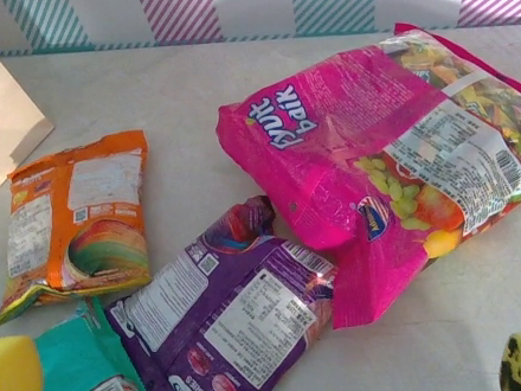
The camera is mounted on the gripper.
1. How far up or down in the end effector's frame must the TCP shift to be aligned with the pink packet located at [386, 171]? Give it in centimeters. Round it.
Go 6cm down.
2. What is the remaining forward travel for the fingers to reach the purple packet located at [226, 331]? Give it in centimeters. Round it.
Roughly 16cm.
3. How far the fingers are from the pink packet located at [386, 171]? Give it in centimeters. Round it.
approx 25cm
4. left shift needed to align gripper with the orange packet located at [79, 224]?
Yes.
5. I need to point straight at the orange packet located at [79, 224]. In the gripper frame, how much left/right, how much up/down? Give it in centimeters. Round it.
Go 14cm left and 12cm down.
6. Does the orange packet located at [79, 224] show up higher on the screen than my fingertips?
Yes.
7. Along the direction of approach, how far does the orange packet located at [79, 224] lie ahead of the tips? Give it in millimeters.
242mm in the pointing direction.
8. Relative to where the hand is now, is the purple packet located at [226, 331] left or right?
My answer: left.
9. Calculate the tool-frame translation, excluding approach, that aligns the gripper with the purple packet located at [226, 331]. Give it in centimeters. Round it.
Move the gripper 3cm left and 14cm down.
